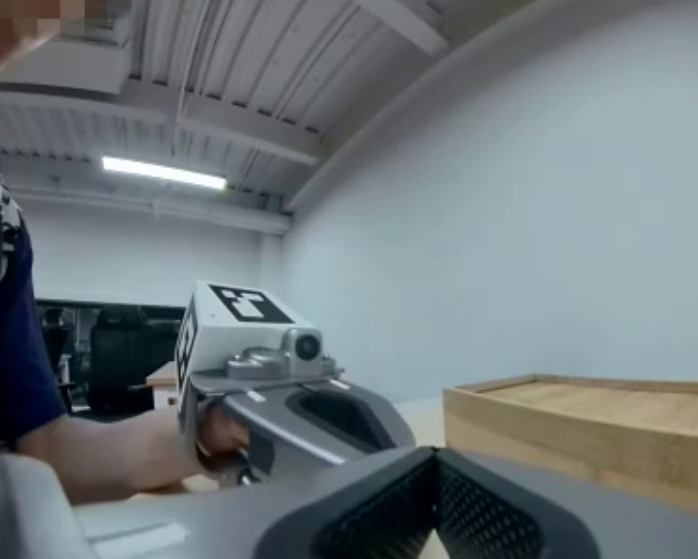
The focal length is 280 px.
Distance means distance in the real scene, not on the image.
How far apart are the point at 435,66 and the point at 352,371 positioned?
233.5 cm

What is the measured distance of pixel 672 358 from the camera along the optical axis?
0.521m

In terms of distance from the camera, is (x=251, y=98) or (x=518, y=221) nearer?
(x=518, y=221)

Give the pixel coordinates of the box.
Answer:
[636, 424]

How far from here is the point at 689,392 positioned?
0.310 ft

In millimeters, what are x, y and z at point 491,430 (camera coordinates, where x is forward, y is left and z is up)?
(165, -96, -107)

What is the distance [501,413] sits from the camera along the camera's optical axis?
158 mm

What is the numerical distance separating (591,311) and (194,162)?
4098mm

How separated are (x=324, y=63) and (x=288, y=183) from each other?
190.4 cm

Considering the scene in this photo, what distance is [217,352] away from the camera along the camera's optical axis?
0.553 ft

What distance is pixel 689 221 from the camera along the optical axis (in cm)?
51.5

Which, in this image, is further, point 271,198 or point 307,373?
point 271,198

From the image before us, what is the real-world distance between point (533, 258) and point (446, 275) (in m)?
0.512

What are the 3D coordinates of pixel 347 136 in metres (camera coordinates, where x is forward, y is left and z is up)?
(2.515, 0.062, 1.281)

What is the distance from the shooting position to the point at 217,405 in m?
0.148

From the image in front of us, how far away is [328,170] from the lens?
298.1 centimetres

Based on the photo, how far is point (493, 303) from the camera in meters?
1.205

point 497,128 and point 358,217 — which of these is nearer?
point 497,128
